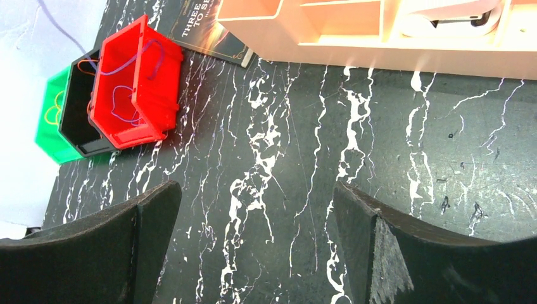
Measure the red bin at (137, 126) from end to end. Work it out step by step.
Real size ~ 18.7 cm
Edge pixels: (127, 147), (149, 27)
Apparent size = sqrt((149 - 127)**2 + (147 - 27)**2) = 122 px
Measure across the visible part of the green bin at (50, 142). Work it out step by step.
Real size ~ 18.2 cm
Edge pixels: (49, 79), (60, 163)
Apparent size = sqrt((60 - 49)**2 + (163 - 79)**2) = 85 px
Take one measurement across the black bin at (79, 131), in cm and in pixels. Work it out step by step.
Real size ~ 16.2 cm
Edge pixels: (70, 73), (91, 155)
Apparent size = sqrt((91 - 70)**2 + (155 - 73)**2) = 85 px
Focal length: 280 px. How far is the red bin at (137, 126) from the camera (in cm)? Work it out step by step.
Distance from the camera = focal length * real size / apparent size = 280 * 18.7 / 122 = 42.9 cm
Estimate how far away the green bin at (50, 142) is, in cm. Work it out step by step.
Distance from the camera = focal length * real size / apparent size = 280 * 18.2 / 85 = 60.0 cm
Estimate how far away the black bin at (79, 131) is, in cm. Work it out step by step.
Distance from the camera = focal length * real size / apparent size = 280 * 16.2 / 85 = 53.4 cm
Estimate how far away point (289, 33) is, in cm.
26.5
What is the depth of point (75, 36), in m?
0.69
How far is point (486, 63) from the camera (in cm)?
20.3
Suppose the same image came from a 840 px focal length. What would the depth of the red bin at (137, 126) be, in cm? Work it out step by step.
Distance from the camera = focal length * real size / apparent size = 840 * 18.7 / 122 = 128.8 cm
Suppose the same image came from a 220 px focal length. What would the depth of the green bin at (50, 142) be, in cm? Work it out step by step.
Distance from the camera = focal length * real size / apparent size = 220 * 18.2 / 85 = 47.1 cm
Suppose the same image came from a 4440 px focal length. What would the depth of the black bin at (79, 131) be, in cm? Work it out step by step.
Distance from the camera = focal length * real size / apparent size = 4440 * 16.2 / 85 = 846.2 cm
